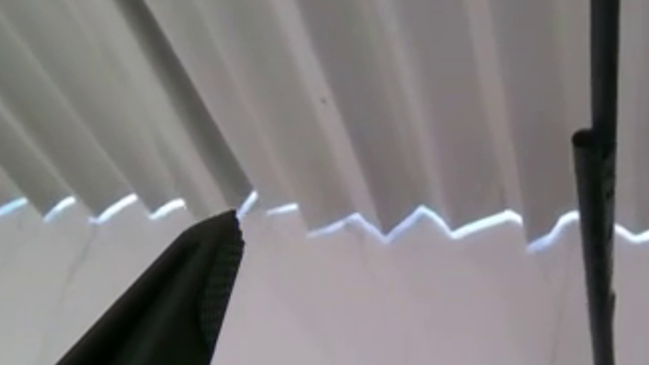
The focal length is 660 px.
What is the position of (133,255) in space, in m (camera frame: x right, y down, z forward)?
(-0.493, 0.197, 1.793)

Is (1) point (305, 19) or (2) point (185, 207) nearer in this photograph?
(1) point (305, 19)

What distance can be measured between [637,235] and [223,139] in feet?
3.356

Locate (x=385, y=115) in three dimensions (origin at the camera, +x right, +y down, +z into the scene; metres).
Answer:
(0.132, -0.140, 1.402)

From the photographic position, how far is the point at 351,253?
1.559 metres

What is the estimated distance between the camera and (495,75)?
121.1cm

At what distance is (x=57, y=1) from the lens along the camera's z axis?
155.0cm

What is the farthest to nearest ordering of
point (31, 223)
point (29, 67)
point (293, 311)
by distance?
point (31, 223)
point (29, 67)
point (293, 311)

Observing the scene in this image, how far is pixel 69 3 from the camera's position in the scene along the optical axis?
1502 mm

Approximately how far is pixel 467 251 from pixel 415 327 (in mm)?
226

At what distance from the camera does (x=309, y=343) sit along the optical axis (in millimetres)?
1401

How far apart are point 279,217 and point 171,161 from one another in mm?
301

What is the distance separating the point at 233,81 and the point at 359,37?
321 millimetres

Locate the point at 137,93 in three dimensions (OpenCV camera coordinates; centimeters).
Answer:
(-42.2, -19.9, 161.2)

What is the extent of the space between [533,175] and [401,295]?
389mm

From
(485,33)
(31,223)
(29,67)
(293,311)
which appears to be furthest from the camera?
(31,223)

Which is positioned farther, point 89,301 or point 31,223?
point 31,223

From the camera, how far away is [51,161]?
1.935 m

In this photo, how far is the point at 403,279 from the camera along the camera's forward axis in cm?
144.9

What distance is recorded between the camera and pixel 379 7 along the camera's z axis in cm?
123.3

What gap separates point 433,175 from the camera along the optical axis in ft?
4.742

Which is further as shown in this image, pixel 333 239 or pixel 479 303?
pixel 333 239

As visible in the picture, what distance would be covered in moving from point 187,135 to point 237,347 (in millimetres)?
533
